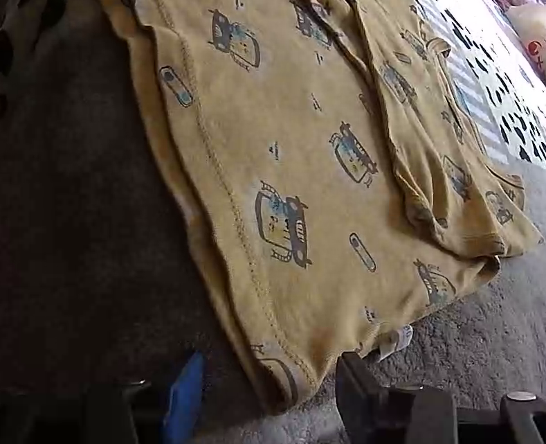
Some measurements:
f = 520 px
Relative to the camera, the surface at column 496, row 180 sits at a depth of 39.3 centimetres.
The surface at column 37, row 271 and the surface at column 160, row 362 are 6.4 centimetres apart.
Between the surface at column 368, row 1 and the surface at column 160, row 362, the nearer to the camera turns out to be the surface at column 160, row 362.
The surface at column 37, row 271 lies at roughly 18.0 centimetres from the camera.
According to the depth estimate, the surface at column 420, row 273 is 24.9 centimetres from the camera.
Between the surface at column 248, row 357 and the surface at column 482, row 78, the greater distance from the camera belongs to the surface at column 482, row 78.
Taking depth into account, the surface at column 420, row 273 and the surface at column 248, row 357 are 12.1 centimetres apart.
